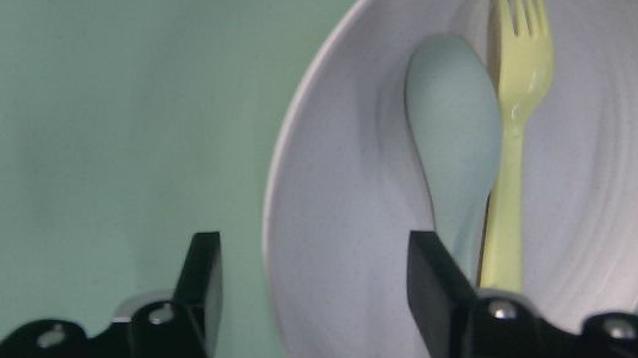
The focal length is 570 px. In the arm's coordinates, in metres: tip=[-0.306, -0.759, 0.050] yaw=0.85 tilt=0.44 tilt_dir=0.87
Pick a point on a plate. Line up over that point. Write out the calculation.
Plate: at (347, 196)
Spot straight below the gripper: (275, 233)
Offset right in the picture ≈ 0.031 m
Offset up in the picture ≈ 0.006 m
Picture right, in the arm's axes = (cos(yaw), sin(yaw)) = (cos(0.85), sin(0.85)) = (0.660, 0.751)
Picture up, in the arm's axes = (-sin(yaw), cos(yaw)) = (-0.751, 0.660)
Move = offset right × picture right + offset up × picture up = 0.031 × (0.660, 0.751) + 0.006 × (-0.751, 0.660) = (0.016, 0.027) m
New position = tip + move = (-0.306, -0.759) + (0.016, 0.027) = (-0.290, -0.732) m
Distance to move = √(0.016² + 0.027²) = 0.031 m
Lined up to begin with (within 0.02 m)? 0.031 ≥ 0.02, so no
